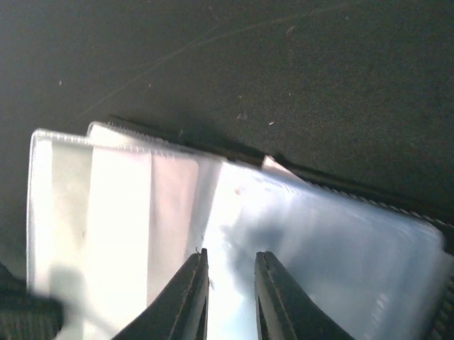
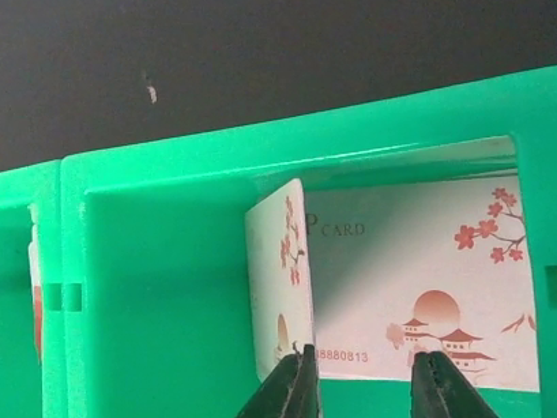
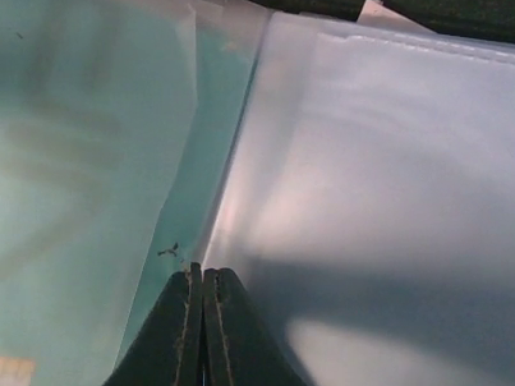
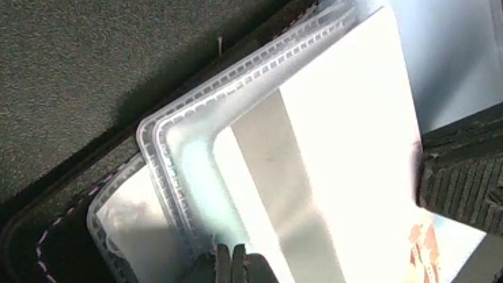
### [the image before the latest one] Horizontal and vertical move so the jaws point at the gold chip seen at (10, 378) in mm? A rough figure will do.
35 mm left / 9 mm down

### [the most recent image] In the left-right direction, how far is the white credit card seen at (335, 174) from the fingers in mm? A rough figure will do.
22 mm right

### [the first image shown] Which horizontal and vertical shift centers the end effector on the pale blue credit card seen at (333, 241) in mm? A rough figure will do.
32 mm right / 13 mm up

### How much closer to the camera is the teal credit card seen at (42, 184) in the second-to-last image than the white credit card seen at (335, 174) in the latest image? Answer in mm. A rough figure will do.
23 mm

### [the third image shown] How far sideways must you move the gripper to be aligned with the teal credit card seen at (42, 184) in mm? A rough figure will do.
28 mm left

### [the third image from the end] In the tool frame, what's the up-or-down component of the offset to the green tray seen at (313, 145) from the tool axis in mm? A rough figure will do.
36 mm up

